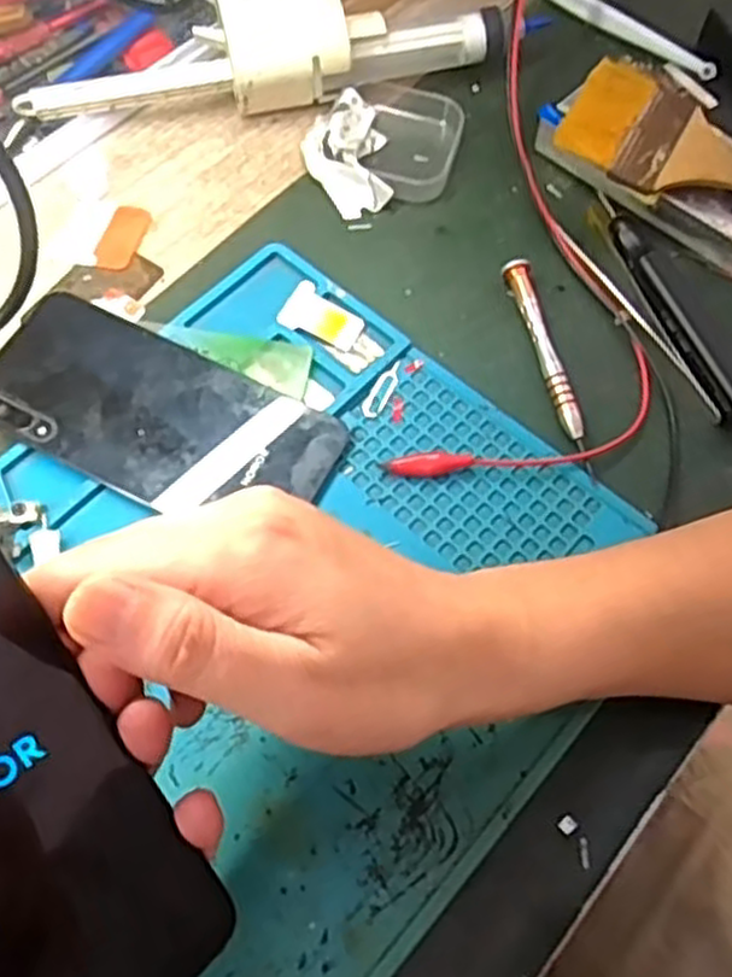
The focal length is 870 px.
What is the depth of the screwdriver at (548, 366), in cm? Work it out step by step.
Edges: (512, 260), (579, 449)
True size across the view ≈ 9.0 cm
Size in pixels = √((579 - 512)² + (449 - 260)²) = 201 px
Distance = focal length · true size / size in pixels = 870 · 9.0 / 201 = 39.0 cm
